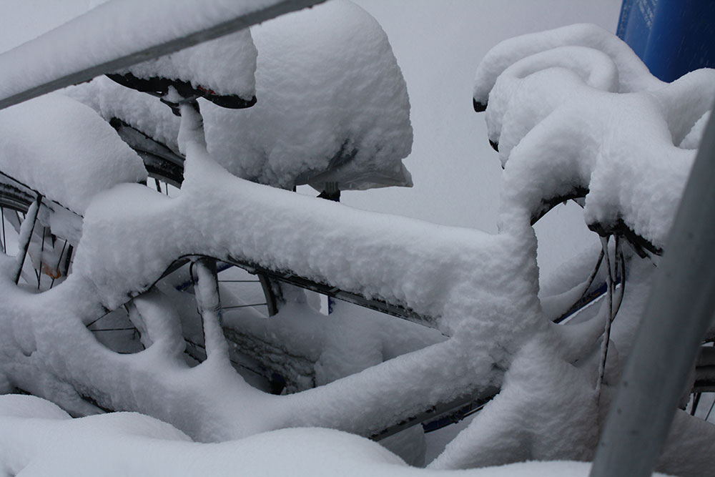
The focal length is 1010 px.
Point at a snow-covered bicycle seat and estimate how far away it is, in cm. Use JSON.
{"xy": [201, 72], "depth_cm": 157.6}
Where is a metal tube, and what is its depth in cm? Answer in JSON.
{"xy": [26, 235], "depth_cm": 191.0}
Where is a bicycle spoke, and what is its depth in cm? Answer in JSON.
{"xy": [41, 257], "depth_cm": 206.4}
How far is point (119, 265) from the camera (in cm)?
172.2
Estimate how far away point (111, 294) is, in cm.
176.2
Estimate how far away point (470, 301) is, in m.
1.483
